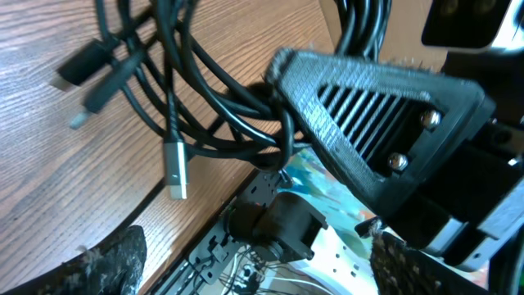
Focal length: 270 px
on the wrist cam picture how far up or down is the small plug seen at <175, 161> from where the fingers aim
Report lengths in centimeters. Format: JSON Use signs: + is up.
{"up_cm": 1.1}
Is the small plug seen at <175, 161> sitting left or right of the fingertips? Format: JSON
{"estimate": "left"}
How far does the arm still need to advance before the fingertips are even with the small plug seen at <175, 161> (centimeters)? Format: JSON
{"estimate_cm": 3.9}
